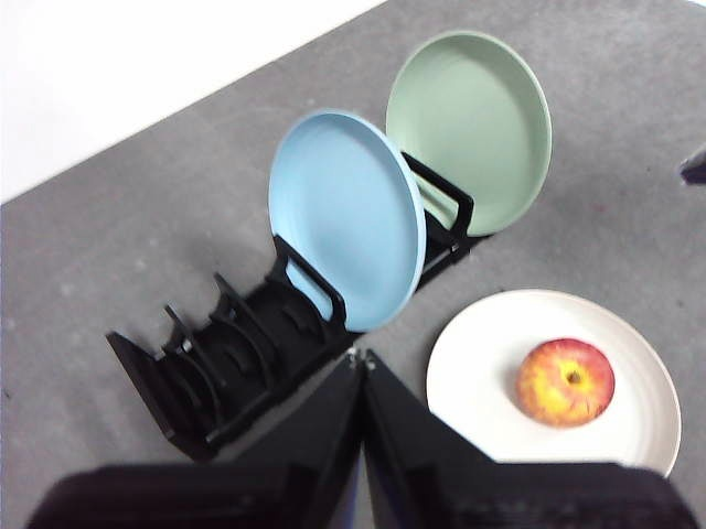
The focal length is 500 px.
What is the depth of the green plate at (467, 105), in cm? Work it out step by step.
Real size ≈ 18.8 cm
Edges: (417, 51), (535, 195)
Apparent size = √((535 - 417)² + (195 - 51)²) = 186 px
Distance = focal length × real size / apparent size = 500 × 18.8 / 186 = 50.5 cm
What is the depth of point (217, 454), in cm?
44.2
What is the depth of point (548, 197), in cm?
58.7
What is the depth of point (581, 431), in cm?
42.3
